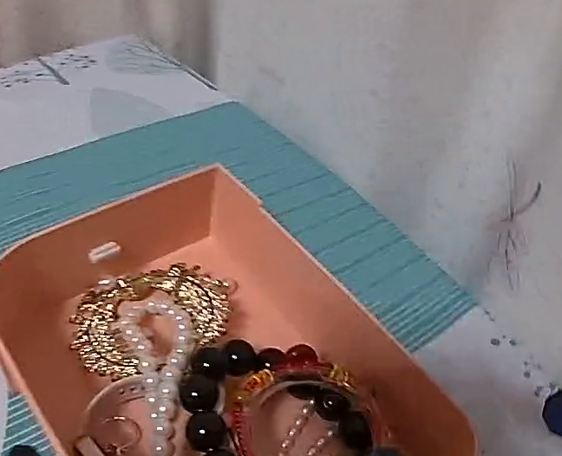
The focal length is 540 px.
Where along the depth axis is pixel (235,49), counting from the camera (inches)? Looks like 15.1 in.
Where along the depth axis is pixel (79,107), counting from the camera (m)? 0.366 m or so.
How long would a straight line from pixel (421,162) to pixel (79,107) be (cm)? Around 24.1 cm.
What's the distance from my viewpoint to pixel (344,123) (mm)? I'd say 337 mm.
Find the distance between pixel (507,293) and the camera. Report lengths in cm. Somewhere near 28.4 cm.
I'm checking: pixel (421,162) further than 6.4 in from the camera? Yep.
